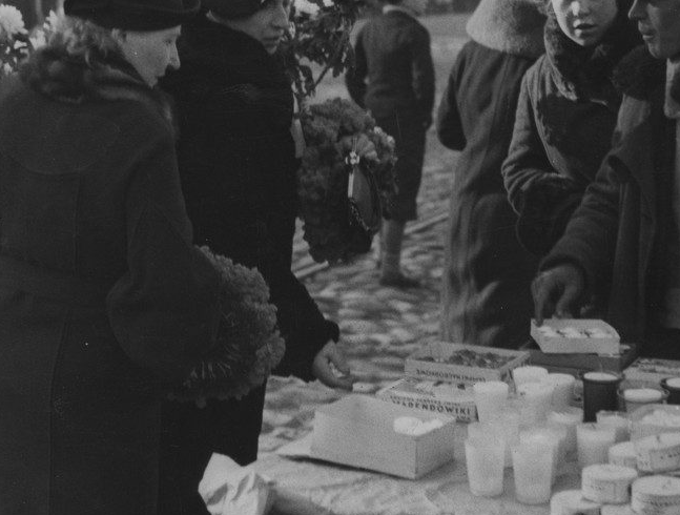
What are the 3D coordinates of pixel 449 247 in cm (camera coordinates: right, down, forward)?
(40, -4, 438)

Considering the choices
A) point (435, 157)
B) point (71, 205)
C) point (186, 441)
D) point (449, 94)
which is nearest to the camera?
point (71, 205)

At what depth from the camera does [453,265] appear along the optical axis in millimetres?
4342

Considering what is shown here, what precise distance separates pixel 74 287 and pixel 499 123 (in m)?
2.10

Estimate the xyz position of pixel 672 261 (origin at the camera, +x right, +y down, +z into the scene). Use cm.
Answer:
(83, 1, 293)

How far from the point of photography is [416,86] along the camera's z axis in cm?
540

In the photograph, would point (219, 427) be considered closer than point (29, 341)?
No

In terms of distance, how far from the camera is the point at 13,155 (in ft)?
7.33

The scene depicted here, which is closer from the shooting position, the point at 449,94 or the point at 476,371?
the point at 476,371

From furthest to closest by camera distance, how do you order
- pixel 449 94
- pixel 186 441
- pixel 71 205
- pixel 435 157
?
pixel 435 157
pixel 449 94
pixel 186 441
pixel 71 205

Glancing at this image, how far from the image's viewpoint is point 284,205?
9.38ft

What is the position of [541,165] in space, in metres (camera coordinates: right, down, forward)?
(0.61, -0.28, 3.58)

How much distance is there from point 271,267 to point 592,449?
1.01m

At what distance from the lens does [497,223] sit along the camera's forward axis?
13.6 ft

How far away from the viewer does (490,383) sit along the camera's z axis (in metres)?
2.34

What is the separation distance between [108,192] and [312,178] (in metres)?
0.80

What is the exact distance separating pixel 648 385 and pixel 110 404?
1.12m

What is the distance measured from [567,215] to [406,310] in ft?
9.41

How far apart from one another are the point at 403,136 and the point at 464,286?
171 centimetres

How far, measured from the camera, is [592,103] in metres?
3.39

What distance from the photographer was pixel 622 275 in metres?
2.96

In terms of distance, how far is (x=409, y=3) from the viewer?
16.2 ft

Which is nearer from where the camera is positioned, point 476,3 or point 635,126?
point 635,126
